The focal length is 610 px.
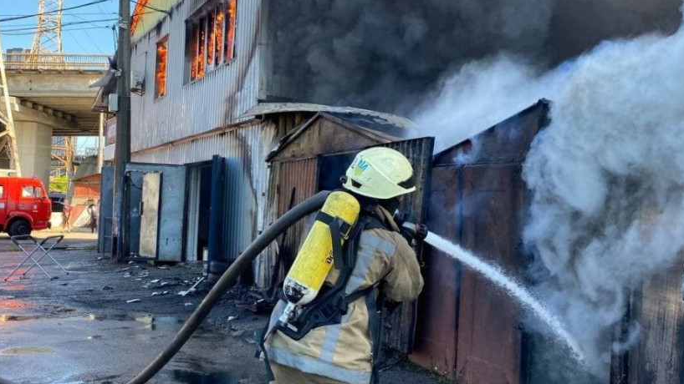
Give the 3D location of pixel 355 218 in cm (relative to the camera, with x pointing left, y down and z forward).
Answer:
(-6, 11, 262)

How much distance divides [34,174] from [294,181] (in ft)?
113

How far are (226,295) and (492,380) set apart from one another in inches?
218

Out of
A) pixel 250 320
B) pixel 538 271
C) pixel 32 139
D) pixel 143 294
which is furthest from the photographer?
pixel 32 139

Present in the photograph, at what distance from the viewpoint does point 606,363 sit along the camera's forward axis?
4.15m

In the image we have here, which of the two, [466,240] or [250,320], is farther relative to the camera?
[250,320]

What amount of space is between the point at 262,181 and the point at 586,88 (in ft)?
23.0

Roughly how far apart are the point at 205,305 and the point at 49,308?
5971mm

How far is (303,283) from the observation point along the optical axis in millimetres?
2554

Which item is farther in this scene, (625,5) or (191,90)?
(191,90)

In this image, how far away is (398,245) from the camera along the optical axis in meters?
2.69

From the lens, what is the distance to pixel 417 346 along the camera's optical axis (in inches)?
214

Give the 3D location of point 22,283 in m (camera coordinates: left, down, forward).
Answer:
(5.72, 1.64, 10.84)

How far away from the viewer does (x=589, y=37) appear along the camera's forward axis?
11.9 m

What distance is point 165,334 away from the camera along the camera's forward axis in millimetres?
7083

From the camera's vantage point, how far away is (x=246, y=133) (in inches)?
432

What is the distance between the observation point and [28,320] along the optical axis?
756 centimetres

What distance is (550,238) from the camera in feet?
14.0

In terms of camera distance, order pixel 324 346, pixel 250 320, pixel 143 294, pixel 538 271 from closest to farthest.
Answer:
1. pixel 324 346
2. pixel 538 271
3. pixel 250 320
4. pixel 143 294

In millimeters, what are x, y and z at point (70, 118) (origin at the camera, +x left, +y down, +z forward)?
(18599, -5070, 41508)

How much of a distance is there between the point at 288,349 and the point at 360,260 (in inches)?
19.6

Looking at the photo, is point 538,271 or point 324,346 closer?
point 324,346

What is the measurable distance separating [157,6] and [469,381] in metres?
14.9
